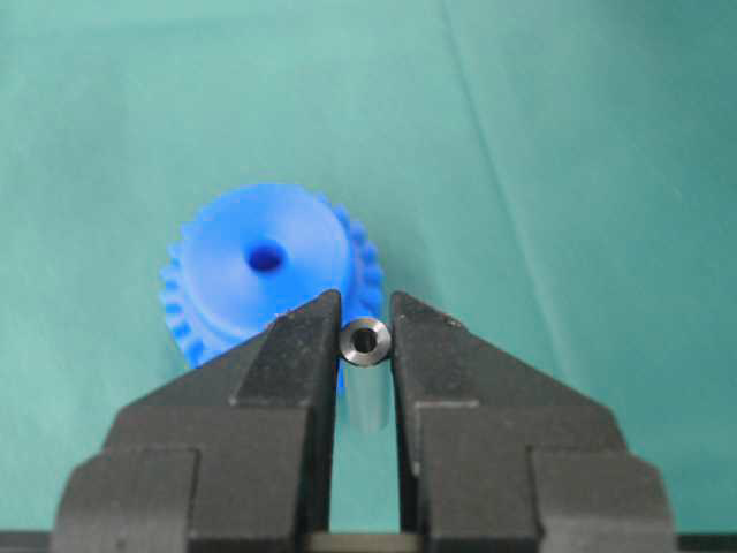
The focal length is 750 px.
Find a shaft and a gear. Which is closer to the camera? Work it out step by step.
Shaft: at (365, 341), depth: about 14.7 cm
Gear: at (265, 278), depth: about 25.2 cm
Depths: 14.7 < 25.2
Closer: shaft
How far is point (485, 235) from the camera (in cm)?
31.0
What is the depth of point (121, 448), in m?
0.083
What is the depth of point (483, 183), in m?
0.322
